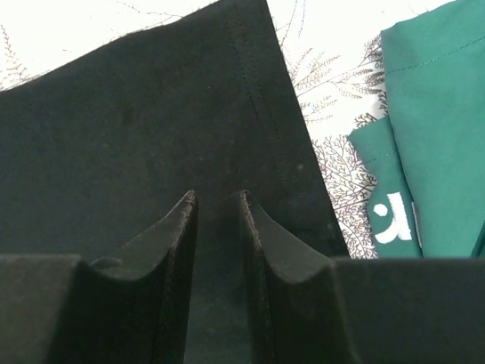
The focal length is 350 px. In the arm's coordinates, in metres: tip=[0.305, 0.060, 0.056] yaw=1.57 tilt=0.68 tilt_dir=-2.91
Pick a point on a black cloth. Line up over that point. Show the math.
Black cloth: at (69, 161)
Where the gripper would land: (231, 175)
Error right in the image ~ -0.095 m
Error up in the image ~ 0.004 m
Image right, in the arm's axes = (cos(yaw), sin(yaw)) = (cos(1.57), sin(1.57)) = (0.001, 1.000)
Image up, in the arm's axes = (-sin(yaw), cos(yaw)) = (-1.000, 0.001)
Move = error right * image right + error up * image up = -0.095 * (0.001, 1.000) + 0.004 * (-1.000, 0.001) = (-0.004, -0.095) m
Target = tip + move = (0.305, 0.060) + (-0.004, -0.095) = (0.301, -0.035) m
Length of the move = sqrt((-0.004)**2 + (-0.095)**2) = 0.095 m
Already lined up (within 0.02 m)? 0.095 >= 0.02, so no
